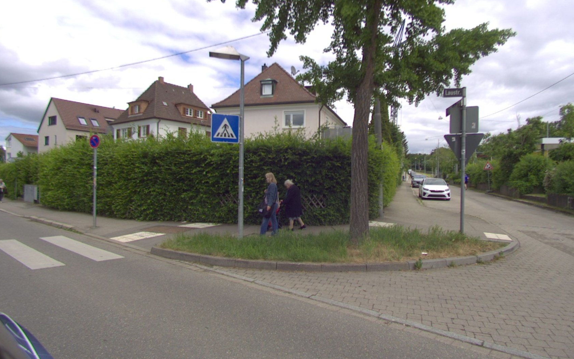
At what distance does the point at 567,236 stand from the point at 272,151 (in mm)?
8682

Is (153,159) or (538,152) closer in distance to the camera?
(153,159)

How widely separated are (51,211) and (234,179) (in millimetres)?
11687

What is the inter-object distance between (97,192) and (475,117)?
43.5ft

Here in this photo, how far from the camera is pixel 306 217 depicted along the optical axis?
1004 centimetres

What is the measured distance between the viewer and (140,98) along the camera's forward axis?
135 ft

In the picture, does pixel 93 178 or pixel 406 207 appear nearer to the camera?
pixel 93 178

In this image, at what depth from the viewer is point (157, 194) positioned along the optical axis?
38.1 ft

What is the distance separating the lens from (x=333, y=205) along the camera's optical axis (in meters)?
10.3

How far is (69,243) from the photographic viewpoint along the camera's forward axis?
8.39 m

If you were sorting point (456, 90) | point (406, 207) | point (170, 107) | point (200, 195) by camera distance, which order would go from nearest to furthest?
point (456, 90) → point (200, 195) → point (406, 207) → point (170, 107)

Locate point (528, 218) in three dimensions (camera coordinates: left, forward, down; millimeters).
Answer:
(-9855, 13600, 1528)

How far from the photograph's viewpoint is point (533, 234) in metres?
9.68

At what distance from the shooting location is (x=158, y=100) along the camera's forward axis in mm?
38931

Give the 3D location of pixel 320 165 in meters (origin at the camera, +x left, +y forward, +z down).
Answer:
(-1.02, 10.19, -0.42)

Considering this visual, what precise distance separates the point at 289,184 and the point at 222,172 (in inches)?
93.1

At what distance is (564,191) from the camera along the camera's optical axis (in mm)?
17479

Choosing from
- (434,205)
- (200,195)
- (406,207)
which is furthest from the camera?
(434,205)

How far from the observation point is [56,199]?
1686 centimetres

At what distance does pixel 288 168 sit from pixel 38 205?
1763 cm

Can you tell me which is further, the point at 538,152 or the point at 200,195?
the point at 538,152

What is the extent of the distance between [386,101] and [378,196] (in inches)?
171

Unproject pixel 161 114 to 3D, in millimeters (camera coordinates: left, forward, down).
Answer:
(13831, 37425, -6969)
